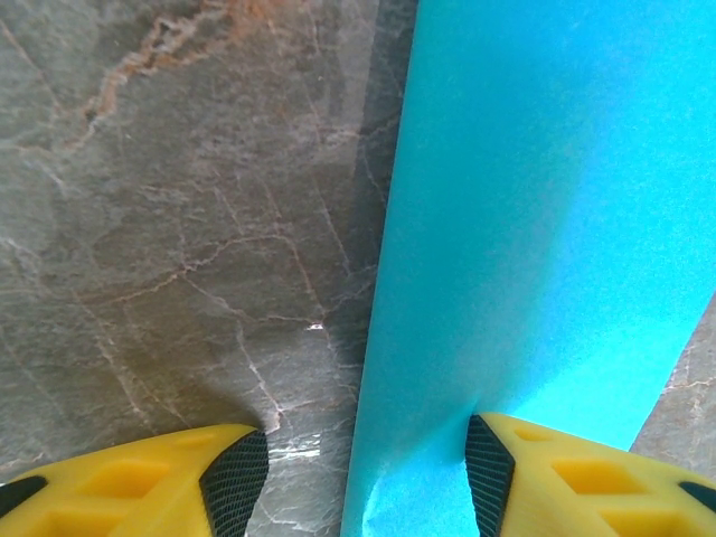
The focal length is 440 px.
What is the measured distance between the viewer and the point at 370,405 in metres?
0.088

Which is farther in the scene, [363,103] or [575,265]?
[575,265]

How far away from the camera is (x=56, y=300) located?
0.216ft

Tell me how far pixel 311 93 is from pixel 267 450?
7.0 cm

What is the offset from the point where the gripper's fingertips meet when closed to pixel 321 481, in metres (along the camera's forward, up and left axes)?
(0.006, -0.013, 0.008)

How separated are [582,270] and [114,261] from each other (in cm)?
8.4

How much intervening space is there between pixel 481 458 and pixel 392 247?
4.5cm

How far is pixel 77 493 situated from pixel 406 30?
79mm

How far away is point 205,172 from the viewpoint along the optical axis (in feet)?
0.206

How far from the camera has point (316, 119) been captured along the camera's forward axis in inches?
2.49

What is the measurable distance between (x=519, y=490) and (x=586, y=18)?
0.235ft

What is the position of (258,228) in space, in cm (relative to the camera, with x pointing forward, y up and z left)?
(6.9, 0.6, 1.5)

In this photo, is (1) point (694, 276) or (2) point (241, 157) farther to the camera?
(1) point (694, 276)

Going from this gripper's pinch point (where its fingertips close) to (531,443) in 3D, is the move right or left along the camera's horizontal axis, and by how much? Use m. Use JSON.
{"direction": "right", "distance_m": 0.029}

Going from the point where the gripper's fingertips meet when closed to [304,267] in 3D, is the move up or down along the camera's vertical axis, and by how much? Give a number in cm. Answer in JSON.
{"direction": "up", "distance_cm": 3.5}

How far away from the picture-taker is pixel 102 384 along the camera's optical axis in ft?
0.244

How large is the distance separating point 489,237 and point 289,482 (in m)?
0.068

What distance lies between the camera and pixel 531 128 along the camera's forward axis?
0.230ft

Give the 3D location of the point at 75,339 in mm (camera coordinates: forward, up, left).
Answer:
(69, -11, 44)

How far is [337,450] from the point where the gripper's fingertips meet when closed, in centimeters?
0.7

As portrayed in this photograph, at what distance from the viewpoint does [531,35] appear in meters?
0.064

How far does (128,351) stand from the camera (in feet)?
0.238

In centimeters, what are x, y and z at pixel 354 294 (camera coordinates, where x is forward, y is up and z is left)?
(7.9, -0.4, 0.0)

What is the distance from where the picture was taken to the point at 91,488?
64 mm

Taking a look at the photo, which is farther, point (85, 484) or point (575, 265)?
point (575, 265)
